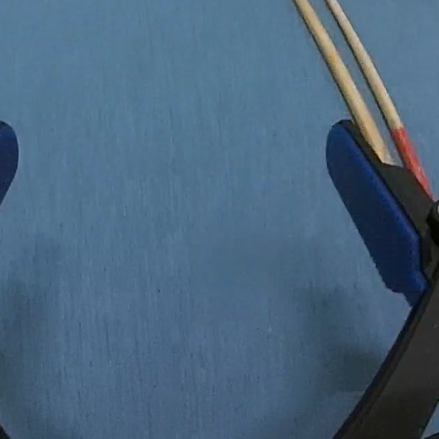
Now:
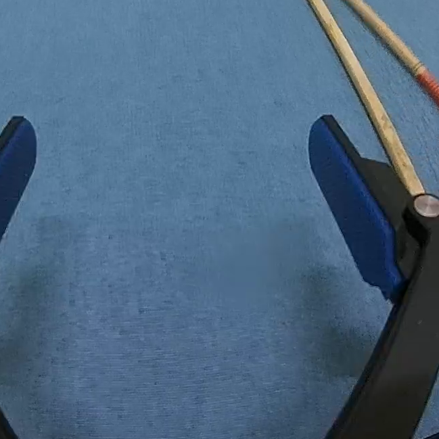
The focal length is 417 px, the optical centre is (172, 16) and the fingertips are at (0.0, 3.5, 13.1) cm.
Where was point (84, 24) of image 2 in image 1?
[80, 46]
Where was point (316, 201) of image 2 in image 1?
[318, 221]
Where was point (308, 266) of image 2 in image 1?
[306, 286]
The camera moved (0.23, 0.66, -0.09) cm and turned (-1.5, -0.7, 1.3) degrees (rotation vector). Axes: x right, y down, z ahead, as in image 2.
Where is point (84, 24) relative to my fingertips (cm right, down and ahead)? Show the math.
In image 1: (80, 46)
Lens distortion: too large to triangulate
Depth ~ 22.3 cm
Right of the camera = (x - centre x) * depth / focal length = (84 - 172) * 22.3 / 417 = -4.7 cm
Down from the camera = (y - centre y) * depth / focal length = (24 - 16) * 22.3 / 417 = 0.4 cm
From the fingertips = (right, down, depth) - fingertips = (-4.7, 0.4, 22.3) - (0.0, 3.5, 13.1) = (-4.7, -3.1, 9.2) cm
Between the fingers? no
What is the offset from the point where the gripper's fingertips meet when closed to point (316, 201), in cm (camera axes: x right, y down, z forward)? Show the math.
In image 1: (318, 221)
Lens distortion: too large to triangulate
Depth ~ 14.1 cm
Right of the camera ~ 5.5 cm
Down from the camera ~ 7.1 cm
From the fingertips = (right, down, depth) - fingertips = (5.5, 7.1, 14.1) - (0.0, 3.5, 13.1) = (5.5, 3.6, 1.0) cm
Between the fingers? no
